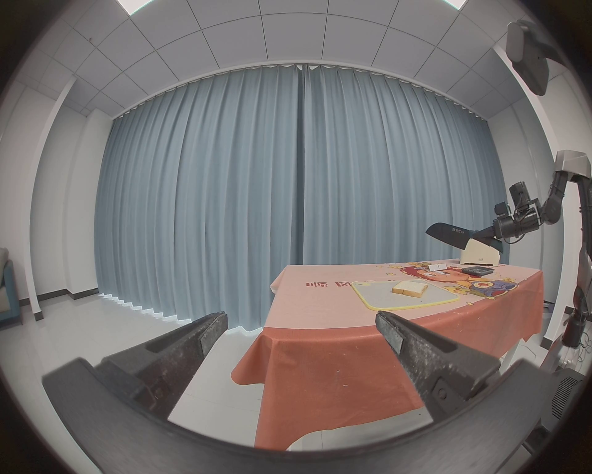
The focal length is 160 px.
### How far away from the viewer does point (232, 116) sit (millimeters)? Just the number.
1296

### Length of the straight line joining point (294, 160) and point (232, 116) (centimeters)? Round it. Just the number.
83

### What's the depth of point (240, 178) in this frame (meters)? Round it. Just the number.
1.32

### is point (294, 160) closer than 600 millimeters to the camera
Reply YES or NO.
NO

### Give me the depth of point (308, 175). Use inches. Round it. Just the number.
50

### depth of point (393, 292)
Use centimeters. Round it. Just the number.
37

